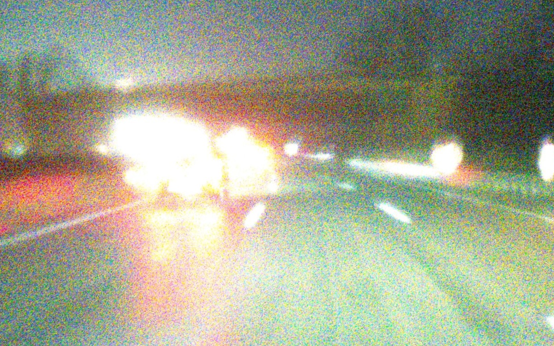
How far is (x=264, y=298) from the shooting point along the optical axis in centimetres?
871

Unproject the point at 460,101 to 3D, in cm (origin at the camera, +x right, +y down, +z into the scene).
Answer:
(1348, -499, 5625)

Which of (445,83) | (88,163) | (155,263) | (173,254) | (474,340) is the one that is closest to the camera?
(474,340)

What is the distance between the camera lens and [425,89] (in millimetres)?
58677

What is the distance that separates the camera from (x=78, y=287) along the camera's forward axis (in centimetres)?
922

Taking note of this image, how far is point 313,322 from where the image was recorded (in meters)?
7.23

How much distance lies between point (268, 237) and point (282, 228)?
6.03 ft

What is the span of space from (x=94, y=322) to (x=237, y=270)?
11.3ft

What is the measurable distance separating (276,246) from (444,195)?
30.0 m

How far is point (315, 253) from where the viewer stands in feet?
41.1

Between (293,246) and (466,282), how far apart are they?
4252mm

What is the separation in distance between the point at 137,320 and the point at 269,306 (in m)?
1.37

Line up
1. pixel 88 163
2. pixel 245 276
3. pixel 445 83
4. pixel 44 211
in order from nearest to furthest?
pixel 245 276 < pixel 44 211 < pixel 88 163 < pixel 445 83

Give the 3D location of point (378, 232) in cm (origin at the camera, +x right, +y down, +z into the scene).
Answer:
(206, 115, 1568)

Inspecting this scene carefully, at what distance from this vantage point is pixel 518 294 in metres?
8.62

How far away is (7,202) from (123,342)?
1154 cm

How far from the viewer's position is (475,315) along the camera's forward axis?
7614mm

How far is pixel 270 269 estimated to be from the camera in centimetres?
1066

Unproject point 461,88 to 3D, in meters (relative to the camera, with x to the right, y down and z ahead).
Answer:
(13.52, -5.89, 56.26)

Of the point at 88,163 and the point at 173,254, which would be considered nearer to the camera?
the point at 173,254

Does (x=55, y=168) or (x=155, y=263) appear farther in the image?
(x=55, y=168)

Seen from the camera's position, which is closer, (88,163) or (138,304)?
(138,304)

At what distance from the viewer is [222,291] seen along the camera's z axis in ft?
30.0
